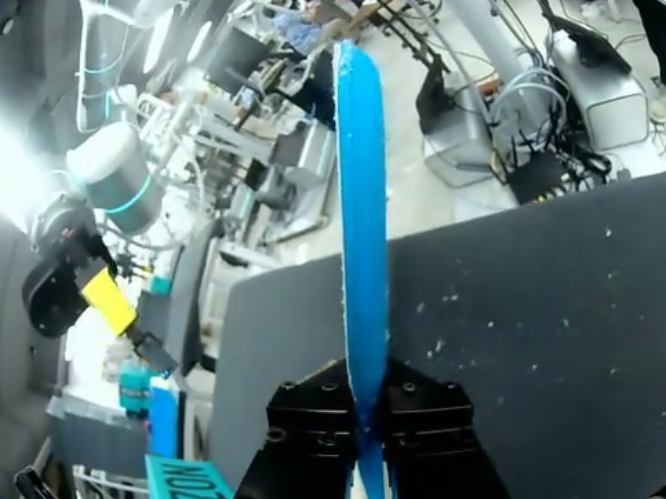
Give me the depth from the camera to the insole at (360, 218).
0.066 m.
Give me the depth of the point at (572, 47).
0.513 m.
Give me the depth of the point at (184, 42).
3.719 m.
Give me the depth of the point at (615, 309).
0.105 m.
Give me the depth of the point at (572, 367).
0.117 m.
